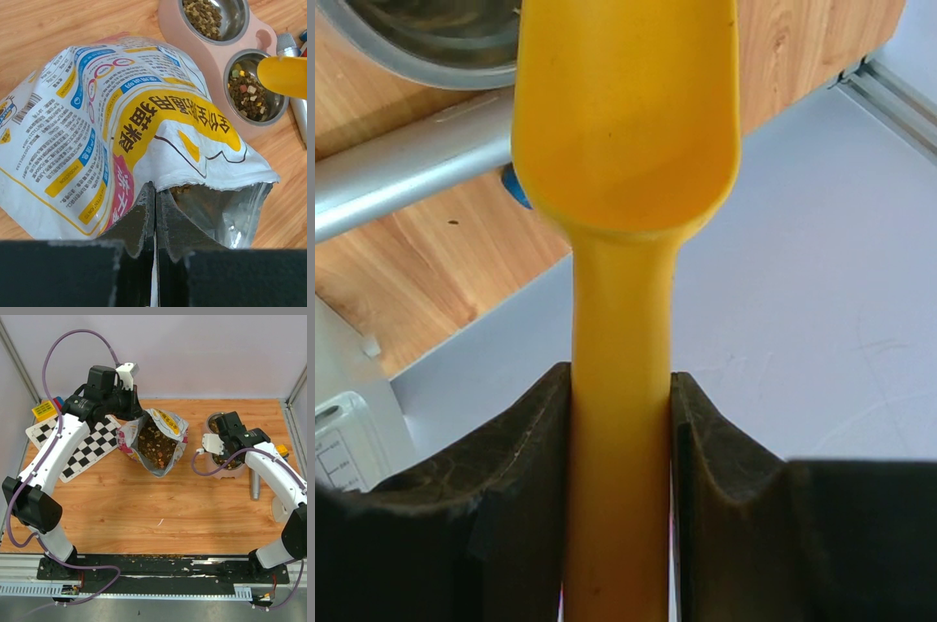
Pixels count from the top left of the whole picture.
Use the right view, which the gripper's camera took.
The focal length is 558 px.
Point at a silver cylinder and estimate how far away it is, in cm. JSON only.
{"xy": [348, 194], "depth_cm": 24.2}
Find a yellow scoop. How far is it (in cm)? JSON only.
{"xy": [625, 105], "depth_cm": 13.3}
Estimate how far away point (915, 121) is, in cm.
54.8
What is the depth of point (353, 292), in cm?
32.7
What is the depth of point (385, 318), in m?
0.36
